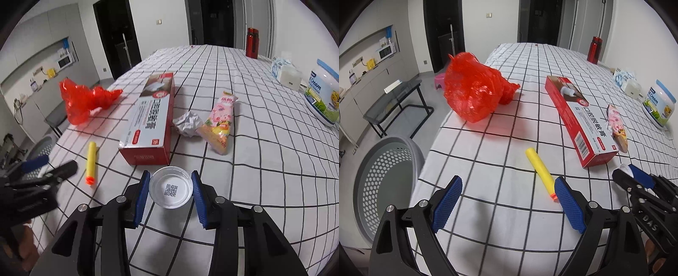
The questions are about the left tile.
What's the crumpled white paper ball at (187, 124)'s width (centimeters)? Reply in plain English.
The span of the crumpled white paper ball at (187, 124) from edge to edge is 3.7 centimeters.
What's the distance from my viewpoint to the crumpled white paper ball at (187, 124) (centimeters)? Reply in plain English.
The range from the camera to the crumpled white paper ball at (187, 124) is 16.2 centimeters.
